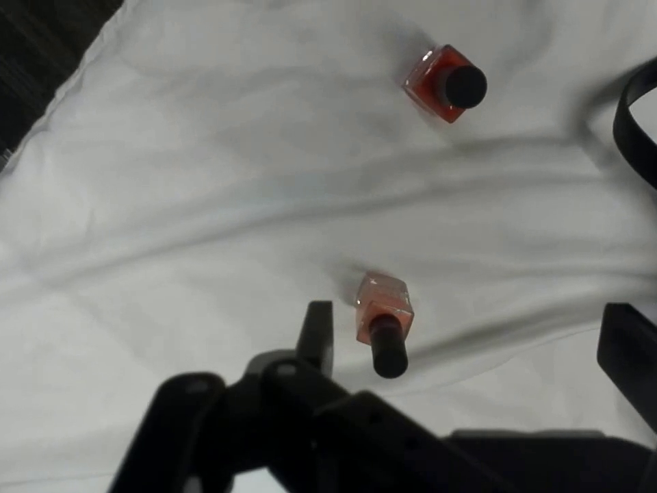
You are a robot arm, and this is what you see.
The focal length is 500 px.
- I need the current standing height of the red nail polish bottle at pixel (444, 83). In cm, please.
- In this pose, the height of the red nail polish bottle at pixel (444, 83) is 6.7 centimetres.
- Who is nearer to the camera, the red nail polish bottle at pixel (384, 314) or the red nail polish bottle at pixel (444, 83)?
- Of the red nail polish bottle at pixel (384, 314) and the red nail polish bottle at pixel (444, 83), nearest the camera position is the red nail polish bottle at pixel (444, 83).
